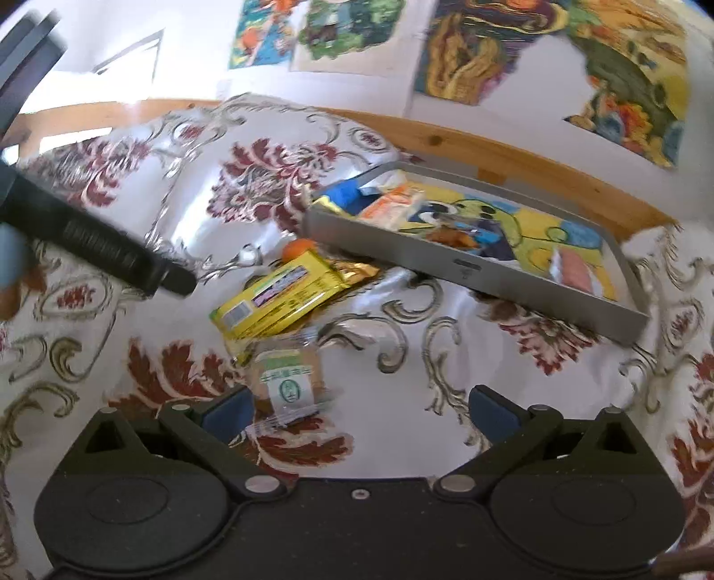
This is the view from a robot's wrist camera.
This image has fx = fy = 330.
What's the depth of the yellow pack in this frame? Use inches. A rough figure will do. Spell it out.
Ten inches
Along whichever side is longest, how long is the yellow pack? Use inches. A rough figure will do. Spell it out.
Four inches
